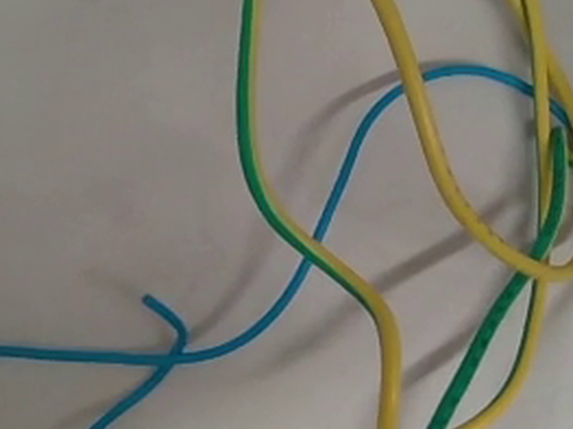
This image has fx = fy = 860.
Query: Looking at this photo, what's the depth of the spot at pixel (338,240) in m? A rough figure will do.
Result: 0.16 m.
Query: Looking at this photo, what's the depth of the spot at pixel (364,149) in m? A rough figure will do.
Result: 0.17 m.
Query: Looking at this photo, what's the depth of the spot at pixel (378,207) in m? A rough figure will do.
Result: 0.16 m.
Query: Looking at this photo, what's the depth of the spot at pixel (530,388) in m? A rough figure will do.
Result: 0.17 m.
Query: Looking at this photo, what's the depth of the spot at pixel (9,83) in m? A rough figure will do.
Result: 0.16 m.
